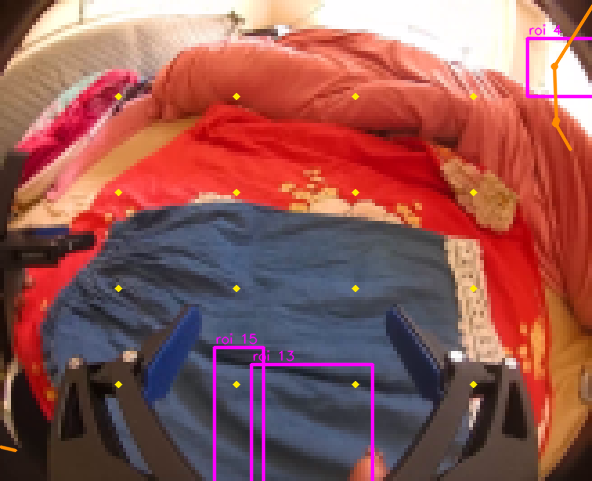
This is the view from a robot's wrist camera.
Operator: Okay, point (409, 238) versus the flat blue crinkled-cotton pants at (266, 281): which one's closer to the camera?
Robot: the flat blue crinkled-cotton pants at (266, 281)
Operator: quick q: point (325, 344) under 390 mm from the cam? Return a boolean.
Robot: true
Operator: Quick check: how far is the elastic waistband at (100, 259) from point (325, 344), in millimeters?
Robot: ~270 mm
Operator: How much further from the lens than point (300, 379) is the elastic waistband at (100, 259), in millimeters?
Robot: ~58 mm
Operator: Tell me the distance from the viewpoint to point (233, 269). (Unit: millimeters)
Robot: ~222 mm
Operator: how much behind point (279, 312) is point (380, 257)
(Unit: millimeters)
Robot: ~60 mm
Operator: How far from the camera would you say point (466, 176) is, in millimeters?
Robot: ~289 mm
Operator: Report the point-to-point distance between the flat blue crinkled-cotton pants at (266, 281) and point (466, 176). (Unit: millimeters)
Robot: ~358 mm
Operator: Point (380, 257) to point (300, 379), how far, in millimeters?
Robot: ~159 mm
